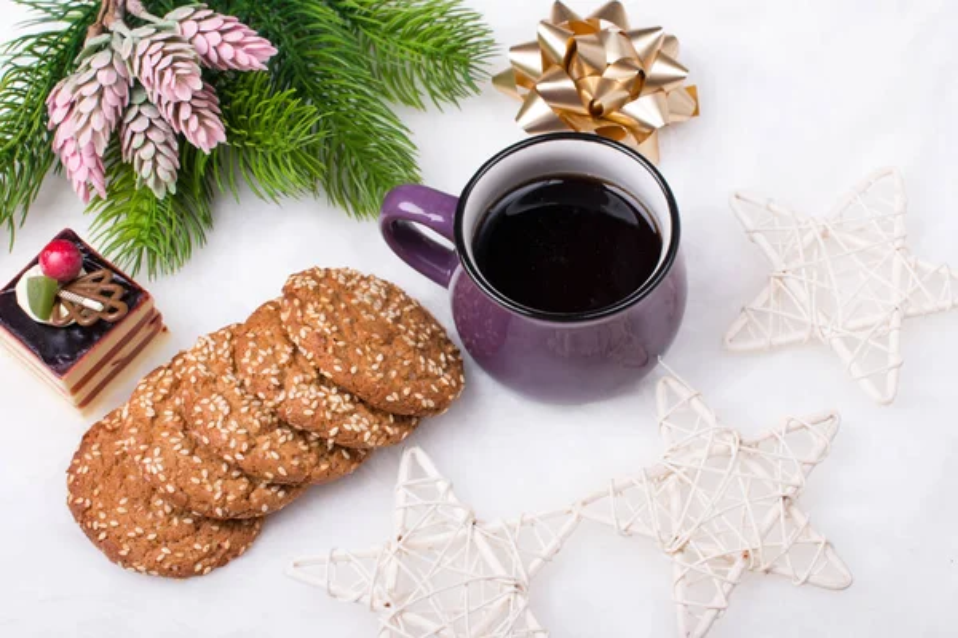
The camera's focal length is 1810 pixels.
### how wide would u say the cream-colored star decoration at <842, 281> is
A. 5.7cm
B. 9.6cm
B. 9.6cm

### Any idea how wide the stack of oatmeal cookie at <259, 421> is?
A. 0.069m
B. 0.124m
A. 0.069m

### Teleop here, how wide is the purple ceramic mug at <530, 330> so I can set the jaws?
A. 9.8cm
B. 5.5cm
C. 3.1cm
A. 9.8cm

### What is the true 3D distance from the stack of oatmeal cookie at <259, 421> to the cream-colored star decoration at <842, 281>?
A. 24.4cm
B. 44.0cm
A. 24.4cm

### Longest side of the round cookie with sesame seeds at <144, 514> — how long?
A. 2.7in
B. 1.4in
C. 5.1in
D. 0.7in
A. 2.7in

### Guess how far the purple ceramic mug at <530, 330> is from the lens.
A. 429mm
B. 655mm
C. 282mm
B. 655mm

